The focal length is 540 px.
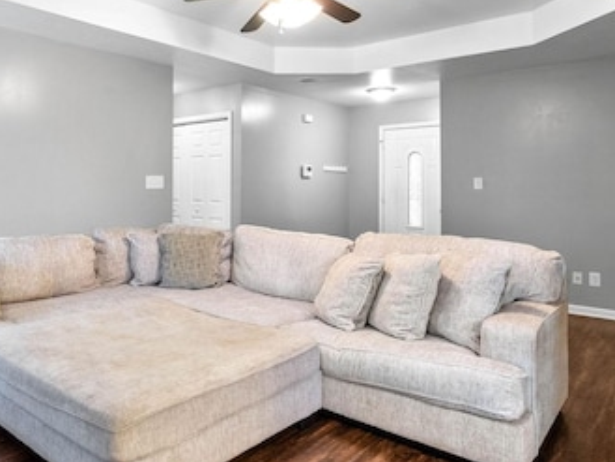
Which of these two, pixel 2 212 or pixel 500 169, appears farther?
pixel 500 169

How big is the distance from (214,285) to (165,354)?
1.47 m

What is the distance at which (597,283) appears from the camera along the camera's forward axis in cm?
563

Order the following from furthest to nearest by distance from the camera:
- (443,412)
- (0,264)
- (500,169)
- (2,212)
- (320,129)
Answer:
(320,129) > (500,169) > (2,212) > (0,264) > (443,412)

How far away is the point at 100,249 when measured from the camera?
366 centimetres

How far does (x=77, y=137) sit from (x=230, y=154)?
228cm

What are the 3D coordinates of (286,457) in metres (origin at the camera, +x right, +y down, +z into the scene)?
(-0.12, 0.98, 2.52)

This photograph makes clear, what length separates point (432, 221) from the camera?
8.04 m

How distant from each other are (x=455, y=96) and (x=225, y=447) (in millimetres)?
4895

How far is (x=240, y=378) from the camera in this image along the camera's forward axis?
2.28 meters

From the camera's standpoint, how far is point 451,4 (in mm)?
4354

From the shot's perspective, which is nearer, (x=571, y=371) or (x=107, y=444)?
(x=107, y=444)

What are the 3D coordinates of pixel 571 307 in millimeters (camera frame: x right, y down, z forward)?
(2373, 669, 5767)

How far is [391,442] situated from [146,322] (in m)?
1.28

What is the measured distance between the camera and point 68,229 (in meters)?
4.25

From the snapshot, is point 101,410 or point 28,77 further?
point 28,77

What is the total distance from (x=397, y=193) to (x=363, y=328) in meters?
5.37

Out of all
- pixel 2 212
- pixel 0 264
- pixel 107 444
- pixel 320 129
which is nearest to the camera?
pixel 107 444

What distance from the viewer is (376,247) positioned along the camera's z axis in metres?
3.30

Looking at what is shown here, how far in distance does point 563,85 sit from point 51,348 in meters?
5.14

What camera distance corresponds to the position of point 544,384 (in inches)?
107

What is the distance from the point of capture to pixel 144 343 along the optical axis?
7.95 feet

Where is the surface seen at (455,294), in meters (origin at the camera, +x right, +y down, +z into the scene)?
(0.68, 0.29, 2.85)
